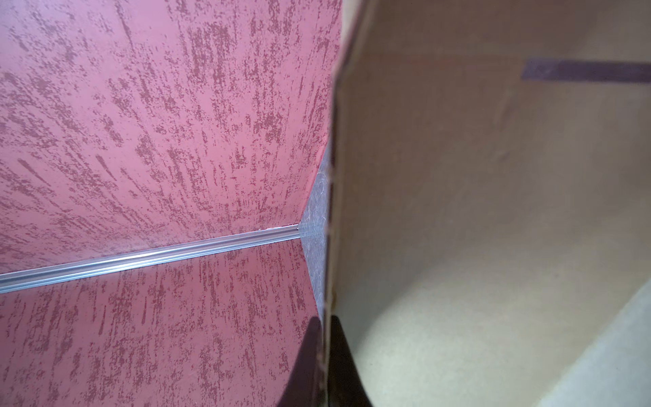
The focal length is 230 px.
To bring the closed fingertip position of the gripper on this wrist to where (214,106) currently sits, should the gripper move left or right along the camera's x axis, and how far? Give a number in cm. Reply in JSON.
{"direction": "left", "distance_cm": 16.4}

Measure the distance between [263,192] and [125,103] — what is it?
0.319 metres

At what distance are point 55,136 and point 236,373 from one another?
588 millimetres

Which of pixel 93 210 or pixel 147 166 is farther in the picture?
pixel 93 210

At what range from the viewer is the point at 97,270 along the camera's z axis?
2.003 feet

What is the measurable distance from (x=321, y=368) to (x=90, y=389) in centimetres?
76.7

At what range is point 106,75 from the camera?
27.6 centimetres

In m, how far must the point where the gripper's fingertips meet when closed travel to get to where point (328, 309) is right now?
0.008

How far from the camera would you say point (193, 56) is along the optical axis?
0.947 ft

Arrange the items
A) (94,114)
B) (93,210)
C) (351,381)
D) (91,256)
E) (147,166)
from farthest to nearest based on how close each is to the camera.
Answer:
(91,256)
(93,210)
(147,166)
(94,114)
(351,381)

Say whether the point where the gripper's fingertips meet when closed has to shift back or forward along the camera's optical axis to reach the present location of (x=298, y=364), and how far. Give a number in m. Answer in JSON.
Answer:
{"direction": "back", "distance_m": 0.026}

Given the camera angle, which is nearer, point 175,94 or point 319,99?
point 175,94

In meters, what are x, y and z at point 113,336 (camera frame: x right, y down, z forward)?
(-0.514, 0.321, 0.565)

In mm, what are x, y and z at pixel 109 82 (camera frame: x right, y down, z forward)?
(-264, -133, 283)

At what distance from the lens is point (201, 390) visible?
0.552 m

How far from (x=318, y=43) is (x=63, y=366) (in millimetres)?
833

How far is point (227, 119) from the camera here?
377mm

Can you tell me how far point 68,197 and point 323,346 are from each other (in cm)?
56.8

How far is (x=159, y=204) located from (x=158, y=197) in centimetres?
2.4

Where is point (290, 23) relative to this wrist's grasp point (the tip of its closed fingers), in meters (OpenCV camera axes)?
(-0.039, -0.259, 0.199)

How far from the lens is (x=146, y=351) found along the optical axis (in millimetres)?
564

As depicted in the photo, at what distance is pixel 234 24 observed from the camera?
0.275 meters

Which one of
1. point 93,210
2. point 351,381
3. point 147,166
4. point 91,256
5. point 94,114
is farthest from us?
point 91,256

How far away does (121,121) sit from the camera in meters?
0.328

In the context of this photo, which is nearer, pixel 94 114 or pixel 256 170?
pixel 94 114

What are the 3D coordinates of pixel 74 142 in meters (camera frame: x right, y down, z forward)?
(-0.359, -0.074, 0.332)

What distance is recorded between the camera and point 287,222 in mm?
775
